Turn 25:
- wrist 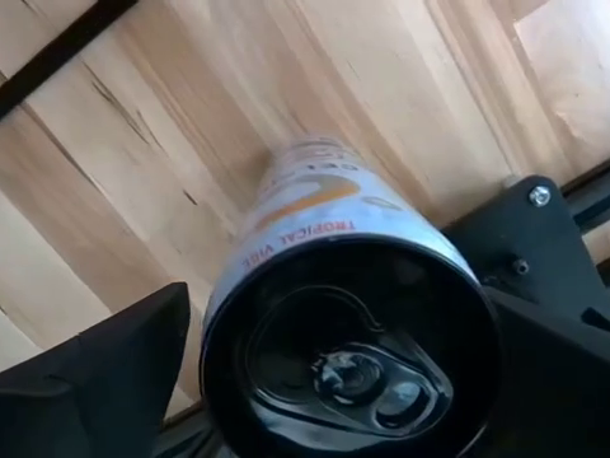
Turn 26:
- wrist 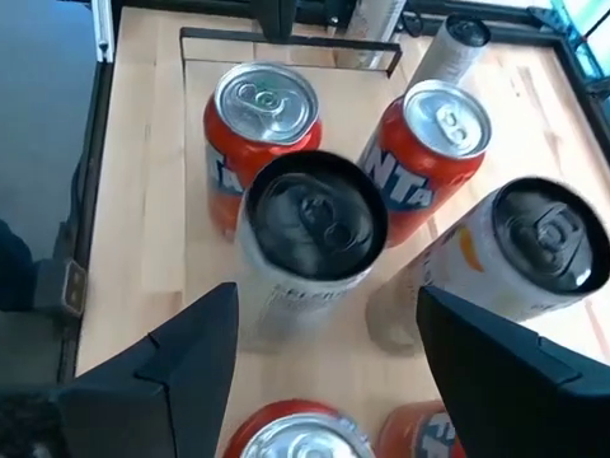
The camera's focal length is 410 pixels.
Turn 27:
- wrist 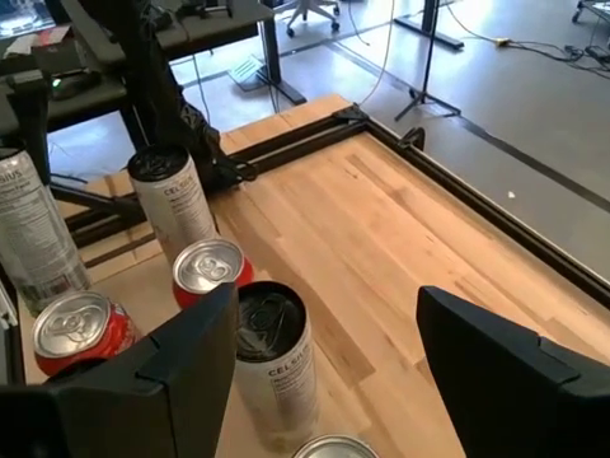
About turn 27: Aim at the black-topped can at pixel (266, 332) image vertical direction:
Down.
